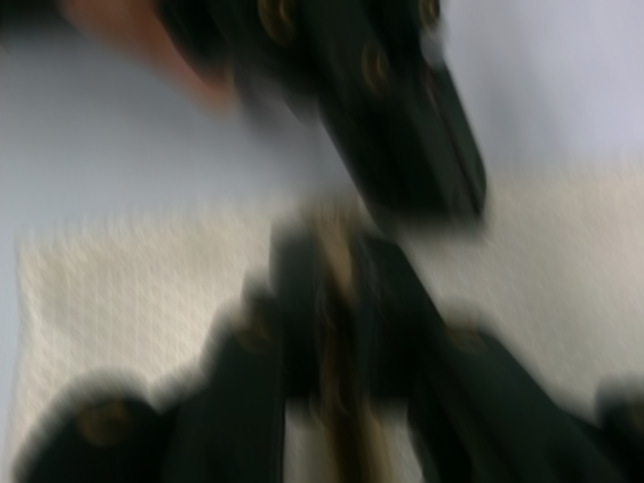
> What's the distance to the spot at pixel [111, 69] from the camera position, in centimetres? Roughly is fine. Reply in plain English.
The depth at the spot at pixel [111, 69] is 14 cm.
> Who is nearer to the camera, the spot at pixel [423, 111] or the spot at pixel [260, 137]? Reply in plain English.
Between the spot at pixel [260, 137] and the spot at pixel [423, 111], the nearer to the camera turns out to be the spot at pixel [423, 111].
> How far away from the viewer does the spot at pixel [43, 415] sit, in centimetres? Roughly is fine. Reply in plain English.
In this image, the depth of the spot at pixel [43, 415] is roughly 10 cm.
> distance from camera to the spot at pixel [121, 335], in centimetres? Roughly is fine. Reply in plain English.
Seen from the camera, the spot at pixel [121, 335] lies at a depth of 11 cm.
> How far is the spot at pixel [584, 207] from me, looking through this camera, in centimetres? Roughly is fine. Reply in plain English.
Measured from the camera, the spot at pixel [584, 207] is 12 cm away.
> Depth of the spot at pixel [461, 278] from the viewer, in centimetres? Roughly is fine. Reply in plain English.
The depth of the spot at pixel [461, 278] is 12 cm.
